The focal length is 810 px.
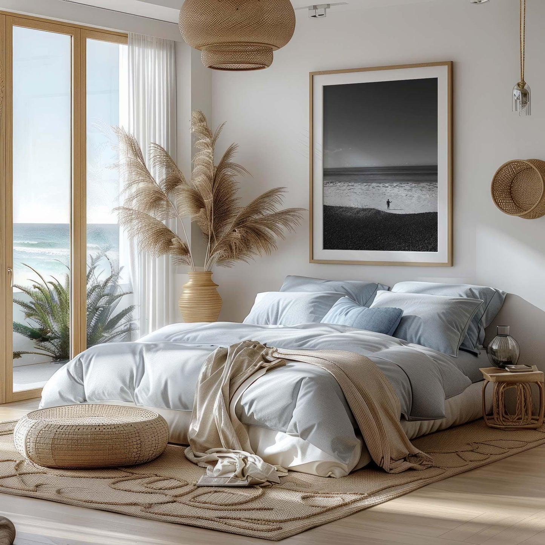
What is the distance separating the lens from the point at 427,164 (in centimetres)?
595

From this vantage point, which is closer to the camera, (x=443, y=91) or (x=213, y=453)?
(x=213, y=453)

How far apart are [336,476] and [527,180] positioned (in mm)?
2681

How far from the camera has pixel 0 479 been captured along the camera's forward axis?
3840 mm

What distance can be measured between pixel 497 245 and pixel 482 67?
4.17ft

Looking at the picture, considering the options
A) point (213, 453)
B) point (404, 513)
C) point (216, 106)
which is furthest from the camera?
point (216, 106)

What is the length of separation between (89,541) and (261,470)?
3.29 ft

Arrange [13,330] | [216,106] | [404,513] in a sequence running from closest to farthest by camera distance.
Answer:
[404,513]
[13,330]
[216,106]

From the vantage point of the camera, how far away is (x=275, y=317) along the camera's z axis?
588 centimetres

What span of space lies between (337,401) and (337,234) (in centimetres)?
256

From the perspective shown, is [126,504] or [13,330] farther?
[13,330]

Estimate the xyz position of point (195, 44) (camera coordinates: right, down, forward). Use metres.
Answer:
(-0.37, -1.10, 3.89)

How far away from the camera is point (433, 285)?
225 inches

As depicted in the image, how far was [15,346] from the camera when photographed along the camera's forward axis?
19.2ft

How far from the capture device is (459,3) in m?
5.80

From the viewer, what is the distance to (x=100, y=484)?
3.75 metres

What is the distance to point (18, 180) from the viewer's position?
585 centimetres

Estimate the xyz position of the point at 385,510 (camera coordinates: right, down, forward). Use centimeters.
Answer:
(48, 101, 342)

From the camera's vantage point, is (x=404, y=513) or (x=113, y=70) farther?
(x=113, y=70)

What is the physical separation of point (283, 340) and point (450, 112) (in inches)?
87.4

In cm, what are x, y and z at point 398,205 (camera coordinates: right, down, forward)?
(95, -50, 607)

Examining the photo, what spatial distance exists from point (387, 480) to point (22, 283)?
10.7 ft

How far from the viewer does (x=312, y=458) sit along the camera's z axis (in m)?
3.88
